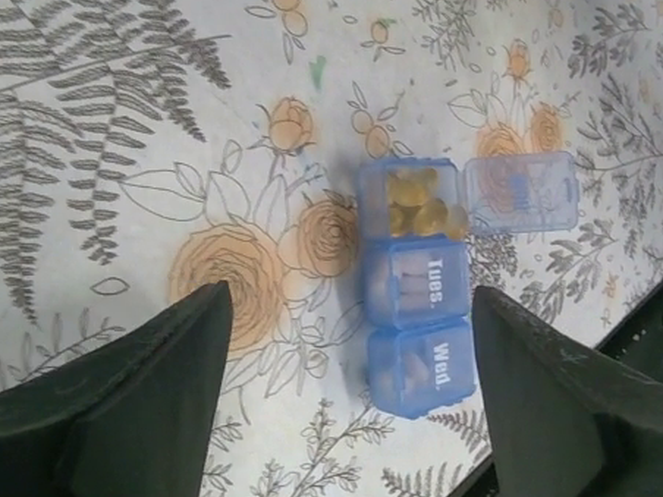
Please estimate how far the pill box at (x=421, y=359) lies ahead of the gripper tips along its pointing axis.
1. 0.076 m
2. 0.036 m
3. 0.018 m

3.

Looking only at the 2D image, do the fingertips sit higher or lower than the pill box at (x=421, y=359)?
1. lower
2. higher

2.

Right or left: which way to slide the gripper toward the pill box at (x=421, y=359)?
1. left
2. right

2.

